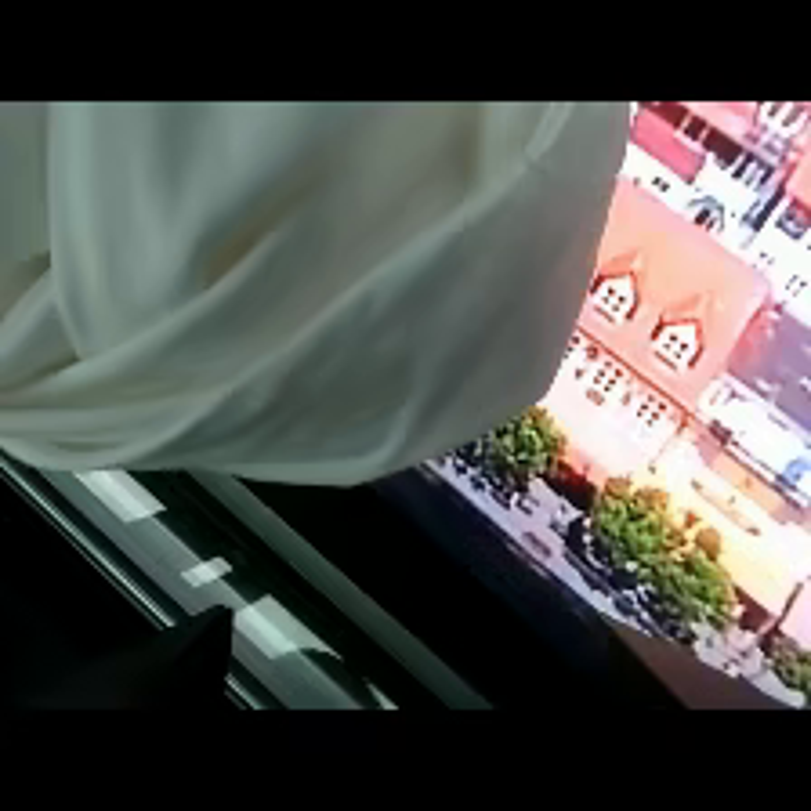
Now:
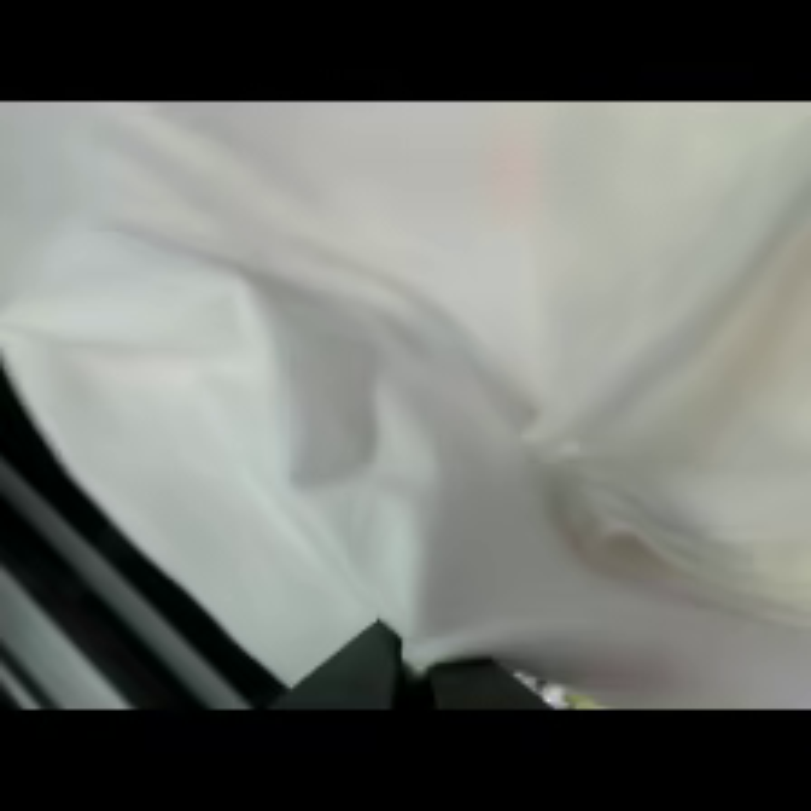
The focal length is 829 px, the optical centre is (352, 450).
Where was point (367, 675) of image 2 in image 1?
on the gripper
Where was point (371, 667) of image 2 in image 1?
on the gripper
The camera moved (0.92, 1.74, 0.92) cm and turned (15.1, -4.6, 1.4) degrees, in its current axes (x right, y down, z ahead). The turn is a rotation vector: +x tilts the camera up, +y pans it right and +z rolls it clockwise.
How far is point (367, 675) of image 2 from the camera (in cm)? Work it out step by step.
Same point in image 1: it moves with the camera, so can't triangulate
Depth ~ 14.8 cm
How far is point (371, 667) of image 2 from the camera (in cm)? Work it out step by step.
Same point in image 1: it moves with the camera, so can't triangulate
Depth ~ 15.2 cm
